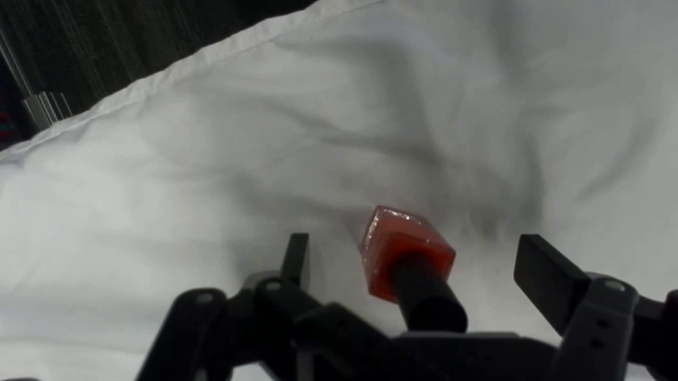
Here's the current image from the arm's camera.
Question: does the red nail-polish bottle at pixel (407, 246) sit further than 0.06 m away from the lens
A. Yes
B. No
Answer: A

